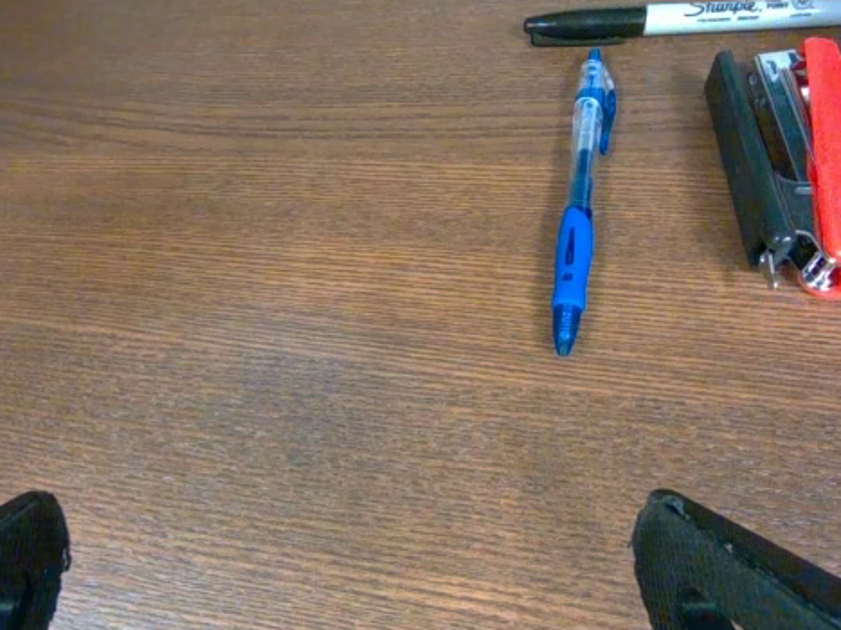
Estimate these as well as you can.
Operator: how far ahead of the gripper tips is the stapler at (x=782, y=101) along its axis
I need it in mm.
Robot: ~148 mm.
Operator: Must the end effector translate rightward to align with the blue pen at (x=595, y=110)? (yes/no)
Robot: Yes.
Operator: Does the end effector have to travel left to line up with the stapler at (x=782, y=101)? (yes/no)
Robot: No.
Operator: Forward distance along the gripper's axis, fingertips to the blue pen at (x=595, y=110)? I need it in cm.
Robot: ~17 cm.
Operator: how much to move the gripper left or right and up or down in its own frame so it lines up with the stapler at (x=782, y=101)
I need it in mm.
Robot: Right 152 mm; up 49 mm.
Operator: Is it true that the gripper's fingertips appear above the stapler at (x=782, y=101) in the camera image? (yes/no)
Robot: No.
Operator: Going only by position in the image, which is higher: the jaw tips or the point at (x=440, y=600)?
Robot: The jaw tips.
